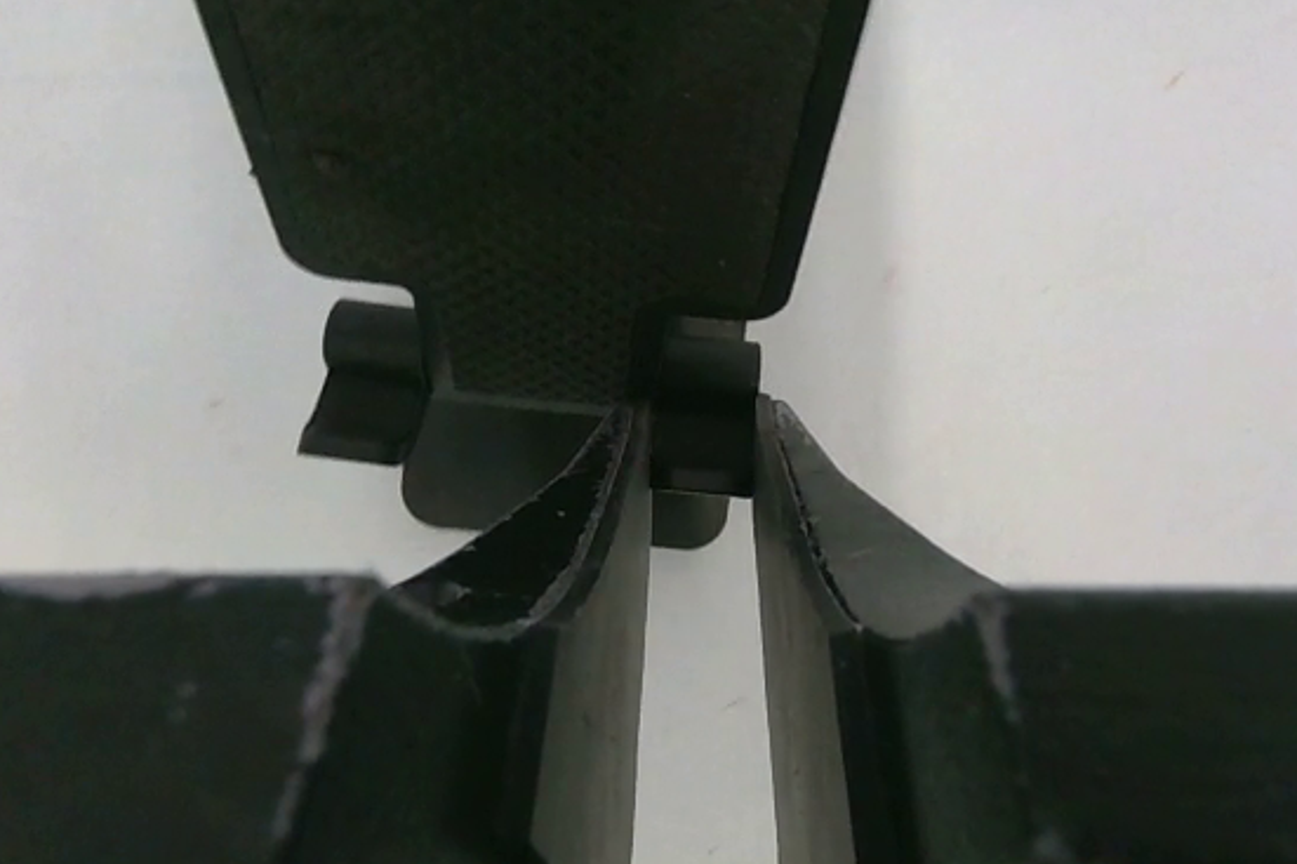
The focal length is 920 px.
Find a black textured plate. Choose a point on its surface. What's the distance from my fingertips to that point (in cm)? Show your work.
Where the fingertips would meet: pixel (702, 421), depth: about 14.9 cm
Black textured plate: pixel (535, 22), depth: about 9.1 cm
Ahead = object depth - fingertip depth = 9.1 - 14.9 = -5.8 cm
Right of the fingertips: about -1.6 cm
Down from the fingertips: about -4.6 cm
Distance = sqrt(ahead^2 + right^2 + down^2) = sqrt((-5.8)^2 + (-1.6)^2 + (-4.6)^2) = 7.6 cm
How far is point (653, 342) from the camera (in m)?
0.13
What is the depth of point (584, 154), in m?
0.10
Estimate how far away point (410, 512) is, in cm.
19.3
